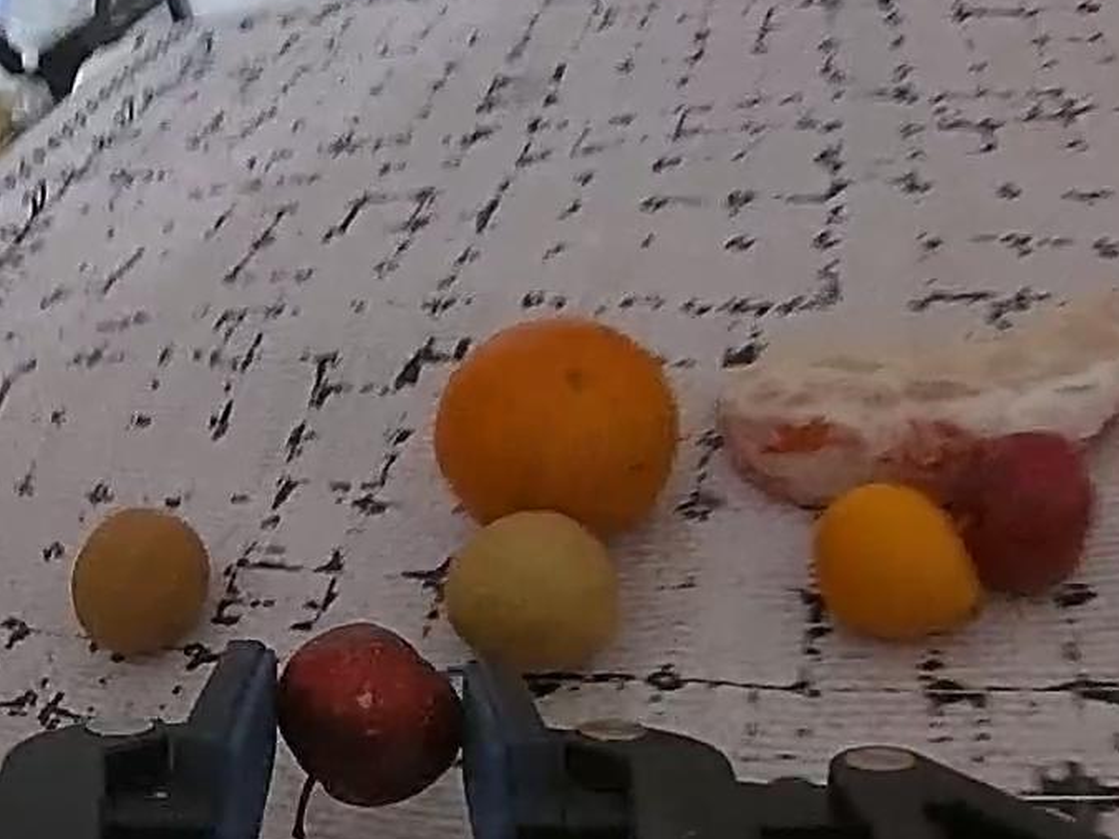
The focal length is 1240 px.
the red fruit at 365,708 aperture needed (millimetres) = 20
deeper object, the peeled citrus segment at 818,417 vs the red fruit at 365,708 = peeled citrus segment
